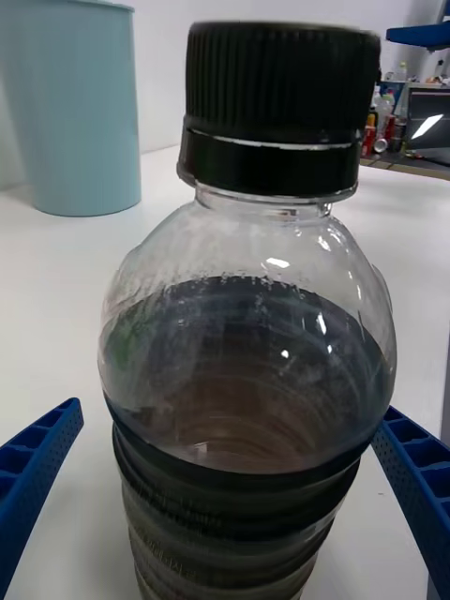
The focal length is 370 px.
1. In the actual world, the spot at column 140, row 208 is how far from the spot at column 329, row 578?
roughly 0.460 m
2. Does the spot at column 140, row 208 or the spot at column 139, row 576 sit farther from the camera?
the spot at column 140, row 208
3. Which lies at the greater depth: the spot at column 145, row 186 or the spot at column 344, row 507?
the spot at column 145, row 186
